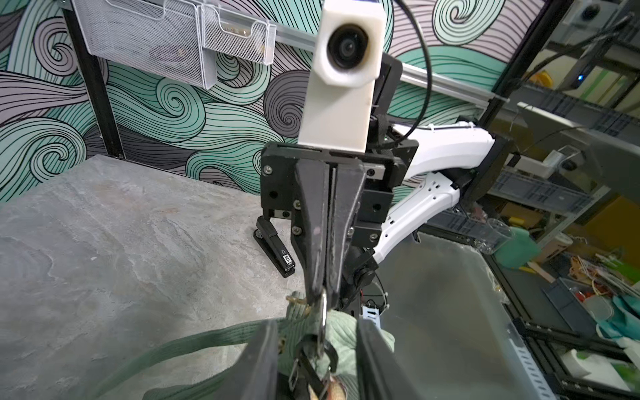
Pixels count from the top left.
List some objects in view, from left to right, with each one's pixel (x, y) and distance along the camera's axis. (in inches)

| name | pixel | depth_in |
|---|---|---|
| white mesh basket | [160, 37] | 18.8 |
| white mesh basket | [231, 32] | 18.1 |

